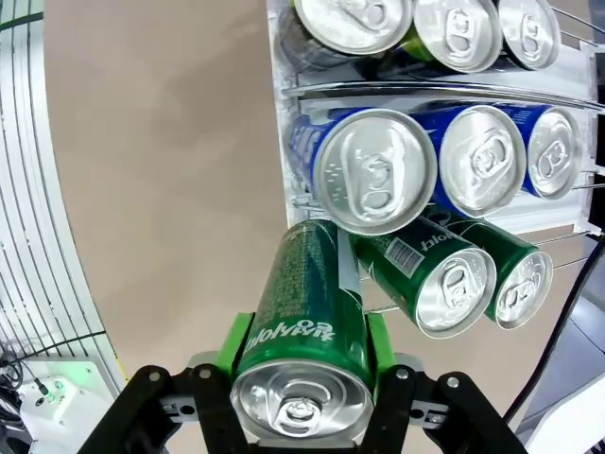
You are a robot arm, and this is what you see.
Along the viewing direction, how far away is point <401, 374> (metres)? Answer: I'd say 0.099 metres.
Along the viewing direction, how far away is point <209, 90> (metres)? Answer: I'd say 0.237 metres.
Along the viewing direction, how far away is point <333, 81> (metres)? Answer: I'd say 0.241 metres.
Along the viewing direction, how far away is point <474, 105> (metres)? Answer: I'd say 0.129 metres.
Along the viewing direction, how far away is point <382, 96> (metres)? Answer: I'd say 0.251 metres.
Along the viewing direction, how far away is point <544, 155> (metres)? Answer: I'd say 0.140 metres.
